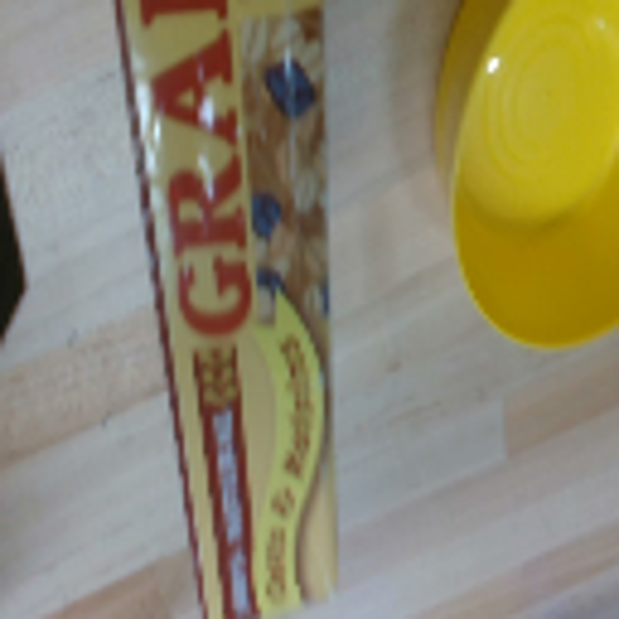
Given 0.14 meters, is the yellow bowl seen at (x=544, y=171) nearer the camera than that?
No
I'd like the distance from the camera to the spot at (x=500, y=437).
It's roughly 0.331 meters from the lens.
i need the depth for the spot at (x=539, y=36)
Close to 0.241 meters.
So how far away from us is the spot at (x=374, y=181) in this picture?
Depth: 0.253 meters.
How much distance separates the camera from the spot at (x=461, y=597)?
Roughly 0.382 meters.
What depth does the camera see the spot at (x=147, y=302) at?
0.252 meters from the camera.
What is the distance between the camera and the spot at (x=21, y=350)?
Roughly 0.249 meters.
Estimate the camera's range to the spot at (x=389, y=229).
Estimated at 0.264 meters.
